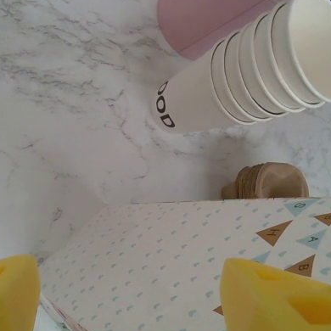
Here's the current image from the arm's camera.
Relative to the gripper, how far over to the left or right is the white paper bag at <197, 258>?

3.5 cm to the right

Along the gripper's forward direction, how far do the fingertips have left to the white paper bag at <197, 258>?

about 6.2 cm

